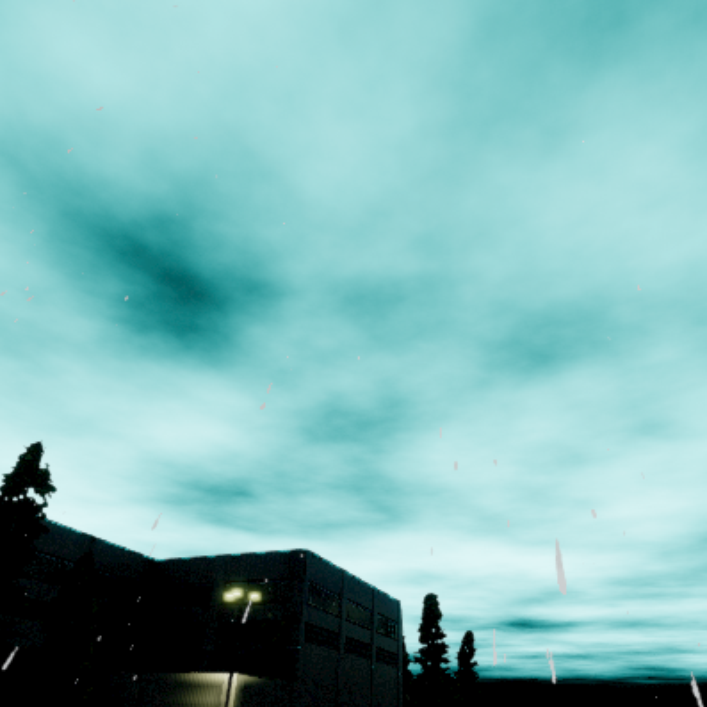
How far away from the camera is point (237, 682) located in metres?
37.3

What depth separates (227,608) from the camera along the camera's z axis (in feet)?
162

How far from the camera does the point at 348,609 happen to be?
55079 millimetres

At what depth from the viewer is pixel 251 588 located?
162 ft

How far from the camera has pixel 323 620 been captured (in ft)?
164

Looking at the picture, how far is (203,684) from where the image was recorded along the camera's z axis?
3816 cm

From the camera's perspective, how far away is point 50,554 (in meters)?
44.7

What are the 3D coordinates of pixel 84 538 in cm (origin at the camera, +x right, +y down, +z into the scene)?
(-2247, 1562, 4777)

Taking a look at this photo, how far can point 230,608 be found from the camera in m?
49.1

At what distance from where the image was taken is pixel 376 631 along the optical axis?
60.1 meters
